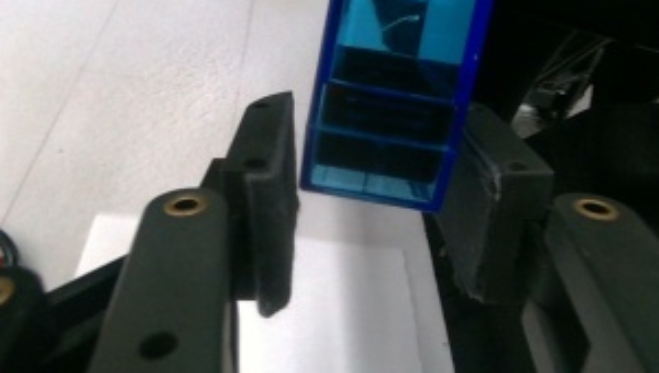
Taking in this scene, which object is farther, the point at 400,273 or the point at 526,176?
the point at 400,273

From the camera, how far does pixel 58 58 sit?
28.2 cm

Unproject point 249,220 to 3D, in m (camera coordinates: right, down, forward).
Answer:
(-0.014, 0.006, 0.085)

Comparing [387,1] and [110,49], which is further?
[110,49]

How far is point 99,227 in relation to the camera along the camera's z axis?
216 mm

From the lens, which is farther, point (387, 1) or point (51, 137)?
point (51, 137)

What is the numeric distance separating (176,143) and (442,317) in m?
0.164

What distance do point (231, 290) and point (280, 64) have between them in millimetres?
278

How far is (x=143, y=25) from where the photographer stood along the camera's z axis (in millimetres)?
321

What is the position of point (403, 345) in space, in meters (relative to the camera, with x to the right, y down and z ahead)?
(0.033, 0.070, 0.212)

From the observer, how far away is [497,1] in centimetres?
36.2

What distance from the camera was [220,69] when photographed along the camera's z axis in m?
0.309

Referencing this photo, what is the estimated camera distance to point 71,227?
0.213 metres

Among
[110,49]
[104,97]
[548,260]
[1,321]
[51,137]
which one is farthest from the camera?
[110,49]

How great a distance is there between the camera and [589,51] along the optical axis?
0.799 metres

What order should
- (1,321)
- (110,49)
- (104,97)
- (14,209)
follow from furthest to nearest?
(110,49)
(104,97)
(14,209)
(1,321)

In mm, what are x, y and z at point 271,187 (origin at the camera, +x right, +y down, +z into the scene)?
(-10, 0, 83)

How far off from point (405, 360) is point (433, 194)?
13.5 centimetres

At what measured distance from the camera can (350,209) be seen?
0.257 metres

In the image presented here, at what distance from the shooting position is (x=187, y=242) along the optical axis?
71mm

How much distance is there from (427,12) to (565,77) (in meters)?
0.896

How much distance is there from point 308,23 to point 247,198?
316 millimetres

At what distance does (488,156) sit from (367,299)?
0.487ft
